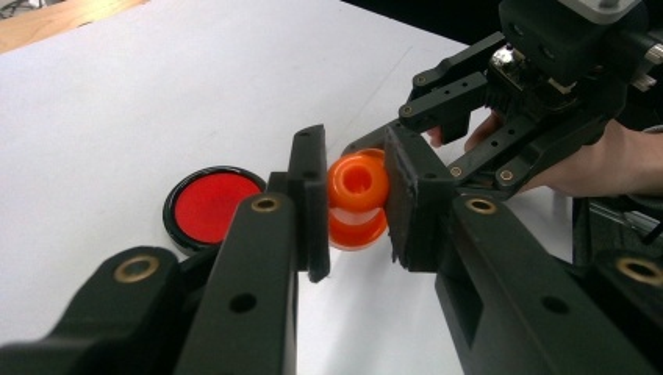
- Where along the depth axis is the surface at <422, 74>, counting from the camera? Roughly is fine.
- 20 cm.
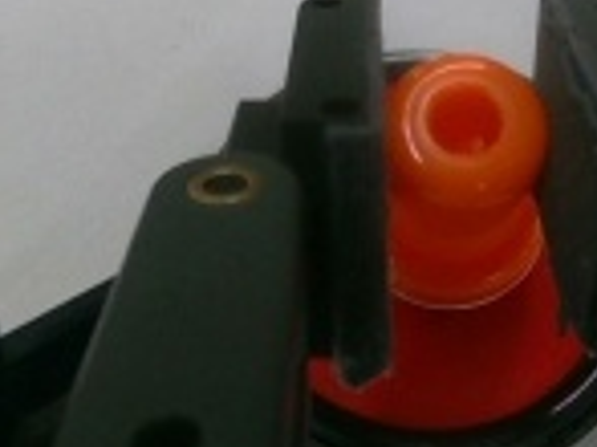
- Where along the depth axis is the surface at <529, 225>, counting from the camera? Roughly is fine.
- 11 cm.
